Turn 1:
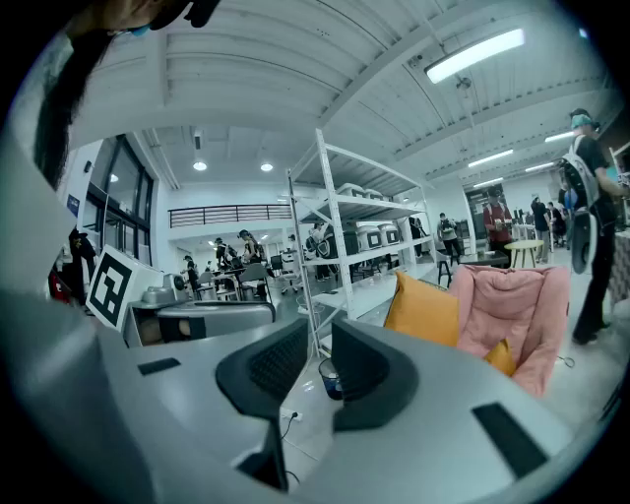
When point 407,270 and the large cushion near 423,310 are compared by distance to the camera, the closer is the large cushion near 423,310.
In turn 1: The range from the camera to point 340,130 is 1.96 m.
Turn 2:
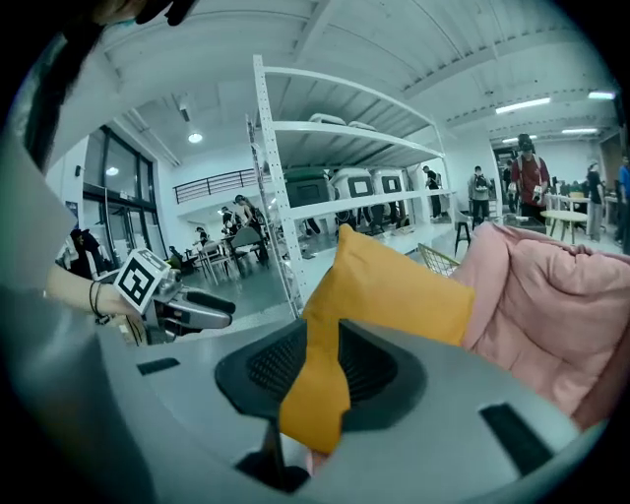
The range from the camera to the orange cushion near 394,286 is 0.25 m.
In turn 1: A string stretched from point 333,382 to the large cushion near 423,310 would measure 0.81 m.
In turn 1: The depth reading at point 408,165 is 3.28 m.
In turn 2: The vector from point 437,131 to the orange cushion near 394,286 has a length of 2.17 m.
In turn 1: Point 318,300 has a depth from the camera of 1.31 m.
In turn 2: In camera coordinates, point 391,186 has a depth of 1.12 m.
